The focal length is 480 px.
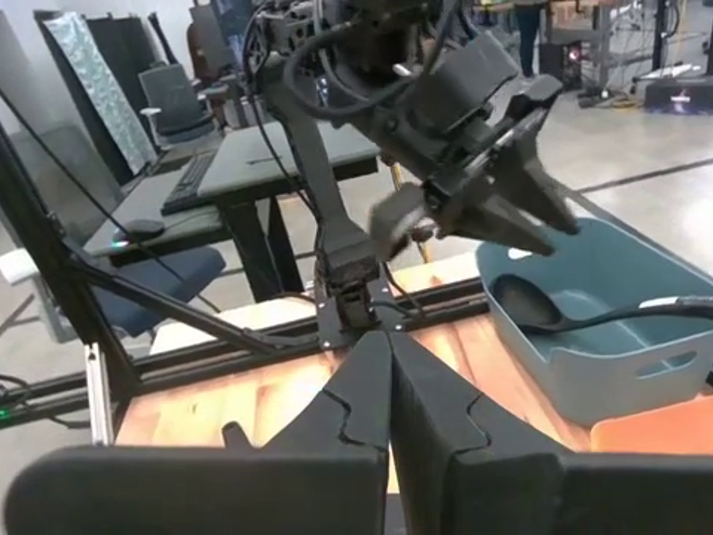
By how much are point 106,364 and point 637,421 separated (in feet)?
2.157

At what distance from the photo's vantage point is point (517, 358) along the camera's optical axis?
62.1 centimetres

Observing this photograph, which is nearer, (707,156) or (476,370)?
(476,370)

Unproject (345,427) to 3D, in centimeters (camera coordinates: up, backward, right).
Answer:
(-2.1, -6.3, -0.1)

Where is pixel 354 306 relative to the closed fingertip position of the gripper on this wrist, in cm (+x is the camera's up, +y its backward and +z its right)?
(-3.8, -58.9, -1.2)

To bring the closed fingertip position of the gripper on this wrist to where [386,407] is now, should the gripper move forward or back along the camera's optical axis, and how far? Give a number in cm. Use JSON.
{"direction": "back", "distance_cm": 3.9}

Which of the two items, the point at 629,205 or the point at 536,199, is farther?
the point at 629,205

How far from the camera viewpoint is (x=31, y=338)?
2664 millimetres

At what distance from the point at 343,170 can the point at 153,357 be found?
22.53 inches

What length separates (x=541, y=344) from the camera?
0.638 metres

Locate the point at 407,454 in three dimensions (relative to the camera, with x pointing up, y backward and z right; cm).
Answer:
(-3.2, -8.1, 0.9)

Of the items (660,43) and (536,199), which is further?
(660,43)

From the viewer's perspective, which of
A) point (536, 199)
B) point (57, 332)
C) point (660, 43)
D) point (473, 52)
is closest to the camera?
point (473, 52)

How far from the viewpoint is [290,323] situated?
76.4 cm

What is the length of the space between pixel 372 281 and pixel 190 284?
0.953 m

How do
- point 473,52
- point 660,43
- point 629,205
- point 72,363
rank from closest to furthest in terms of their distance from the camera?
1. point 473,52
2. point 72,363
3. point 629,205
4. point 660,43

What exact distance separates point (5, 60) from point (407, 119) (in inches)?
212.97

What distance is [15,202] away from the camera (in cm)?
55.7

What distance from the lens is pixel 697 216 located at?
244.3 centimetres

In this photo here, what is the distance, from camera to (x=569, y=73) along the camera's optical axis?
4858 mm

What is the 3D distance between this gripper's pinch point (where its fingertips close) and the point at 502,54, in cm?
25.1

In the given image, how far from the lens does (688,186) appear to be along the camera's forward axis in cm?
272.6

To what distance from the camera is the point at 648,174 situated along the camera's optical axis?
2964 mm

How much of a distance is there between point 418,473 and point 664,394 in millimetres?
504

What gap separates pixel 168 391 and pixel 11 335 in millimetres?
2694

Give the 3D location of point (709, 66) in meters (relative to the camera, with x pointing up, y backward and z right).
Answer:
(1.640, -3.951, 2.875)

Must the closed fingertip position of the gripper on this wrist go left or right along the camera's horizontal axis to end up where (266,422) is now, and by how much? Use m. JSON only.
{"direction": "left", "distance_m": 0.124}
